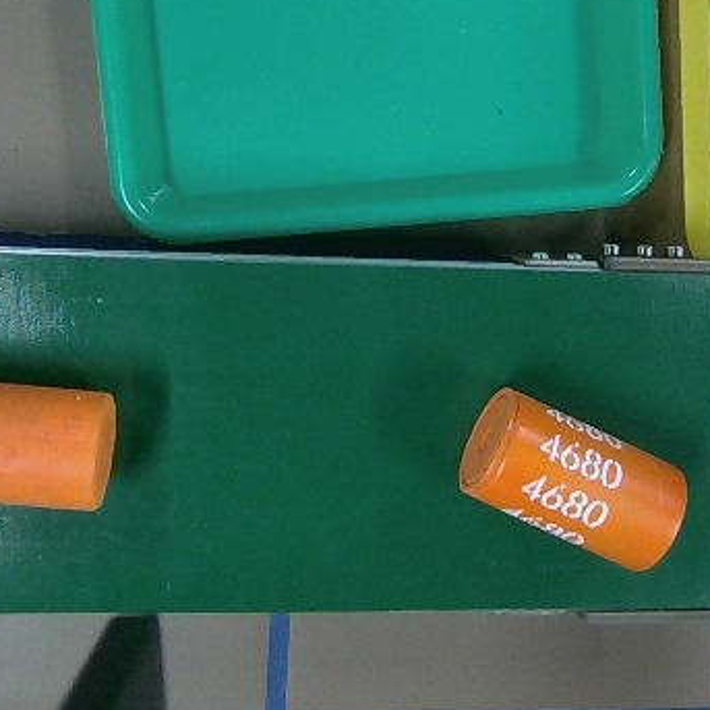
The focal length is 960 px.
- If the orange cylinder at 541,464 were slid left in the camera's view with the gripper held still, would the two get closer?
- Yes
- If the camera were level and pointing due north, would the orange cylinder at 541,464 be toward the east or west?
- East
